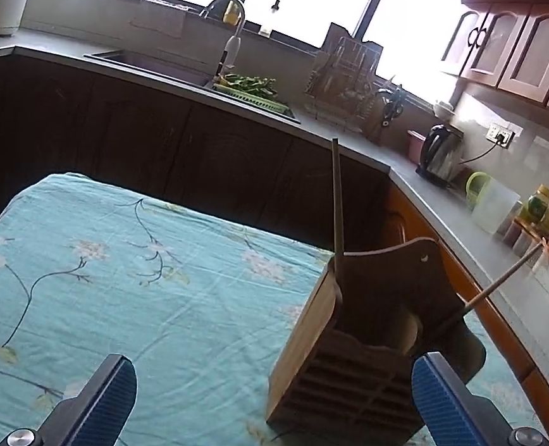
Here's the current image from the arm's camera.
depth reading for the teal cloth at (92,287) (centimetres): 34.7
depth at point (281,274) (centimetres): 49.7
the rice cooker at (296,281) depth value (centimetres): rice cooker not visible
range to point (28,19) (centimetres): 145.9
